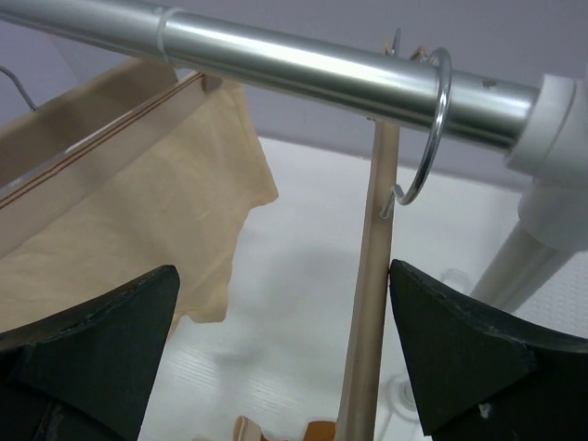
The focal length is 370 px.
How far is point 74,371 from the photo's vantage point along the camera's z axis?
0.263ft

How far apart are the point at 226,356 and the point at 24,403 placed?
0.472 metres

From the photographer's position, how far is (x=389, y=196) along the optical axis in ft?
0.507

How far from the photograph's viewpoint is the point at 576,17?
378 millimetres

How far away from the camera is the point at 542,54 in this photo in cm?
42.0

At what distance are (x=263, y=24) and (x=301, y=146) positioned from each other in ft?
0.772

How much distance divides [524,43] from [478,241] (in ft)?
0.915

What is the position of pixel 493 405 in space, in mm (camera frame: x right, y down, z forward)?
(40, 37, 72)

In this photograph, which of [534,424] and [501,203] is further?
[501,203]

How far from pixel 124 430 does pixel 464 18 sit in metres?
0.494

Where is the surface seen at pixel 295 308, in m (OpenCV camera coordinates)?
(0.003, 0.129, 0.535)

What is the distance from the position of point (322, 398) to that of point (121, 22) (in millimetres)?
458

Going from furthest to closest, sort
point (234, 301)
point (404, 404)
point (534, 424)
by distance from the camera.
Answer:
point (234, 301), point (404, 404), point (534, 424)

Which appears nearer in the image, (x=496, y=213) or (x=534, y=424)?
(x=534, y=424)

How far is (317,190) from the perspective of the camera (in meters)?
0.644

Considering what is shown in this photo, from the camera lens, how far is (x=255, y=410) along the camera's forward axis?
1.533 ft

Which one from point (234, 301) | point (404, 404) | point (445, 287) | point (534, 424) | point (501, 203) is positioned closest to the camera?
point (534, 424)

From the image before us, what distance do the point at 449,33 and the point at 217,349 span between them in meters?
0.508

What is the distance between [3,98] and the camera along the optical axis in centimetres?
65.0

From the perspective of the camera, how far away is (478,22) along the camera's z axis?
417 mm

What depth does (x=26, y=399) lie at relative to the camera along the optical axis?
0.066m

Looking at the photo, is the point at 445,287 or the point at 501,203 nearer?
the point at 445,287

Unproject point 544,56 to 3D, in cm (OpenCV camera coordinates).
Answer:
(29.1, -19.1, 42.1)
